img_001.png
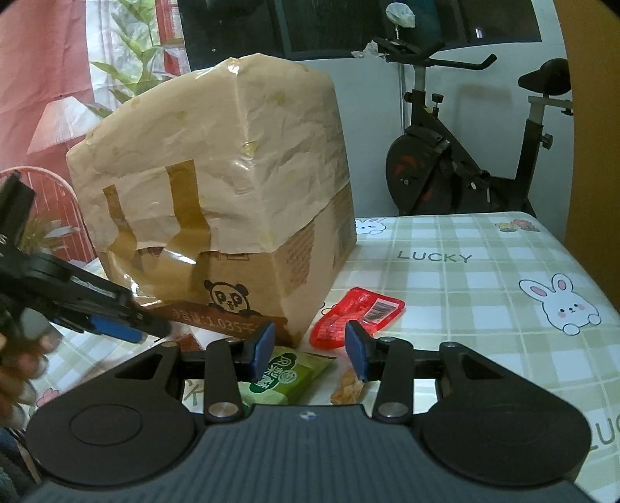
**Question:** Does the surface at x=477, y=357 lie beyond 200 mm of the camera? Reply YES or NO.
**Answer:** NO

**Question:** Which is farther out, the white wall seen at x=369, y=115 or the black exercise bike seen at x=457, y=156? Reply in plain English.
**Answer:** the white wall

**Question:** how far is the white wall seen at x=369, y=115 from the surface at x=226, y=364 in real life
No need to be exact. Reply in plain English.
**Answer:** The distance is about 1614 mm.

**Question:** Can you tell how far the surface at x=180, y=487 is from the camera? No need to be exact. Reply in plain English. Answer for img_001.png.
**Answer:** The surface at x=180, y=487 sits about 32 mm away.

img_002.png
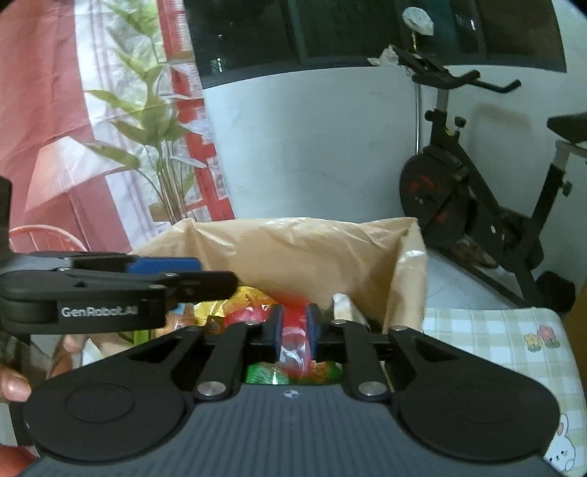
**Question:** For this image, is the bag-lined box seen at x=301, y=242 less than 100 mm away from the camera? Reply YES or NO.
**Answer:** NO

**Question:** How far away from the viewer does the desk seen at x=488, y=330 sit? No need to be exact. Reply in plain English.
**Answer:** Looks like 334 mm.

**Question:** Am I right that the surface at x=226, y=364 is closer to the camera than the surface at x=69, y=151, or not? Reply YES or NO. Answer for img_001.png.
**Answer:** YES

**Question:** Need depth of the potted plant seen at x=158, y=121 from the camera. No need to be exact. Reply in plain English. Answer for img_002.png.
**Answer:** The camera is 629 mm from the potted plant seen at x=158, y=121.

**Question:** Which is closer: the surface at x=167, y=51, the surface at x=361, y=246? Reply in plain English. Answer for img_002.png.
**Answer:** the surface at x=361, y=246

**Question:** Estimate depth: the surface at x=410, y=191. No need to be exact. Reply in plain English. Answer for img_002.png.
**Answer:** Looks like 1312 mm.

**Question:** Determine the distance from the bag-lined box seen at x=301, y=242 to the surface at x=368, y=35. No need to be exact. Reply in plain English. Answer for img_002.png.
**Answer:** About 1571 mm.

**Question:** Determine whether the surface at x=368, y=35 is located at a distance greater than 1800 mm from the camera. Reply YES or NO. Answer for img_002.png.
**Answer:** NO

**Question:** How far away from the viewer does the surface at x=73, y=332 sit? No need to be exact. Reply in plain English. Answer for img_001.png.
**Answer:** 299 mm, roughly.

